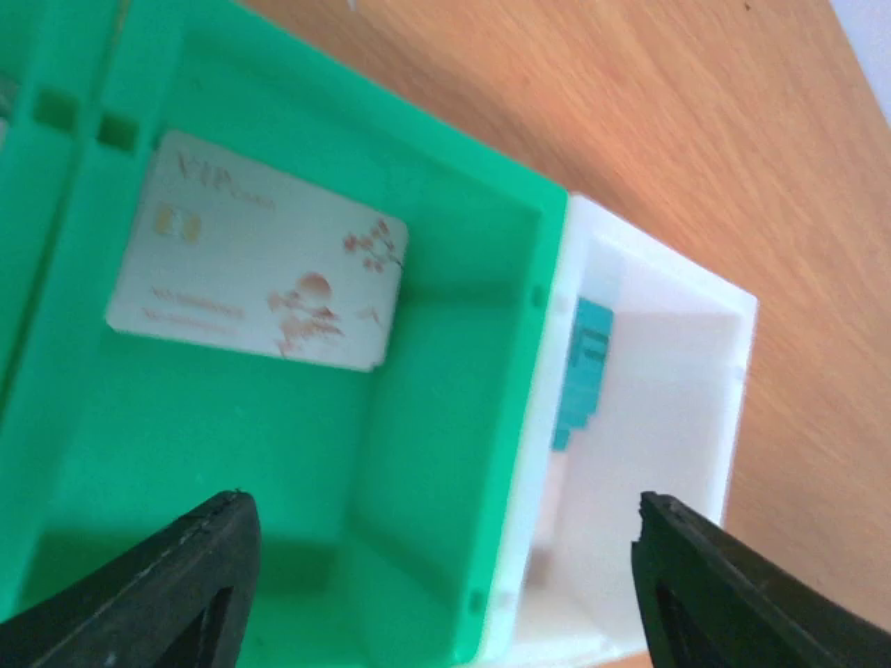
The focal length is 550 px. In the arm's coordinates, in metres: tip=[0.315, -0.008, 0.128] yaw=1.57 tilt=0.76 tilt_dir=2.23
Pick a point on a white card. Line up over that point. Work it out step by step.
White card: at (248, 258)
Spot straight below the gripper: (247, 420)
Gap right in the picture ≈ -0.005 m
Gap up in the picture ≈ 0.055 m
Picture right, in the arm's axes = (cos(yaw), sin(yaw)) = (cos(1.57), sin(1.57)) = (0.001, 1.000)
Picture up, in the arm's axes = (-sin(yaw), cos(yaw)) = (-1.000, 0.001)
Move = gap right × picture right + gap up × picture up = -0.005 × (0.001, 1.000) + 0.055 × (-1.000, 0.001) = (-0.055, -0.005) m
Goal = tip + move = (0.315, -0.008) + (-0.055, -0.005) = (0.260, -0.013) m
Distance to move = √((-0.055)² + (-0.005)²) = 0.055 m
Lined up before moving (within 0.02 m)? 0.055 ≥ 0.02, so no
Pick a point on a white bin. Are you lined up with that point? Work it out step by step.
White bin: at (660, 432)
Spot straight below the gripper: (247, 420)
Gap right in the picture ≈ 0.166 m
Gap up in the picture ≈ -0.013 m
Picture right, in the arm's axes = (cos(yaw), sin(yaw)) = (cos(1.57), sin(1.57)) = (0.001, 1.000)
Picture up, in the arm's axes = (-sin(yaw), cos(yaw)) = (-1.000, 0.001)
Move = gap right × picture right + gap up × picture up = 0.166 × (0.001, 1.000) + (-0.013) × (-1.000, 0.001) = (0.013, 0.166) m
Goal = tip + move = (0.315, -0.008) + (0.013, 0.166) = (0.328, 0.158) m
Distance to move = √(0.013² + 0.166²) = 0.167 m
Lined up (within 0.02 m)? 0.167 ≥ 0.02, so no
